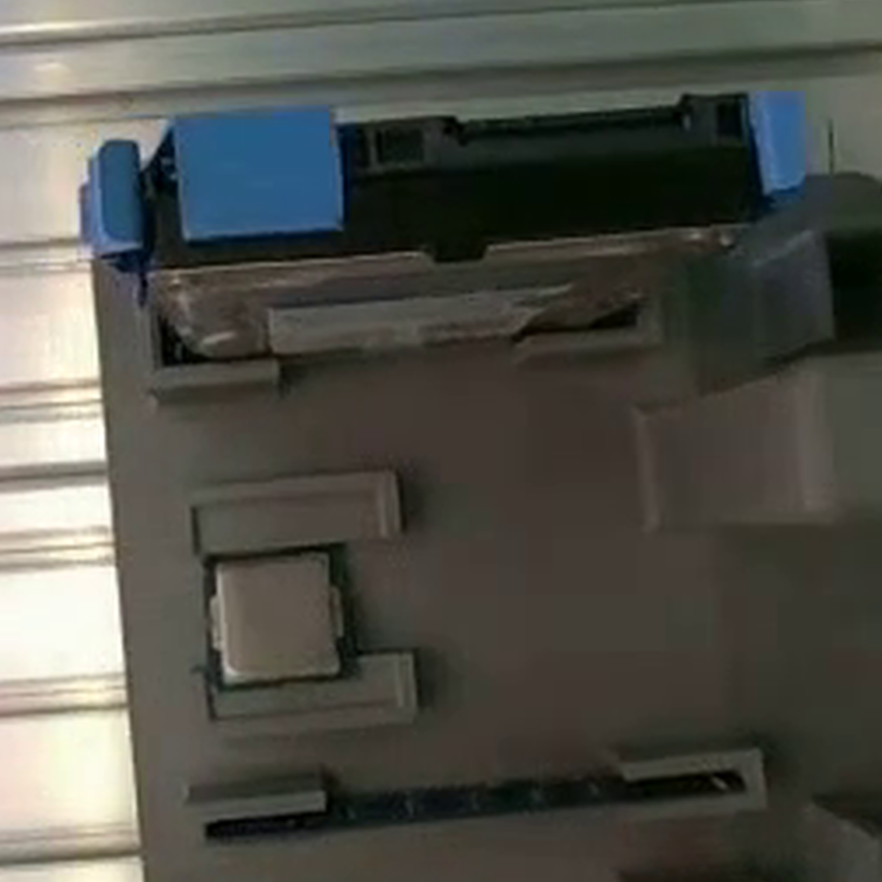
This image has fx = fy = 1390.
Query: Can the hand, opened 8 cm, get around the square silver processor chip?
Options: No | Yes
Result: Yes
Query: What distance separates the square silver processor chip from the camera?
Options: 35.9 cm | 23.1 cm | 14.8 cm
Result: 35.9 cm
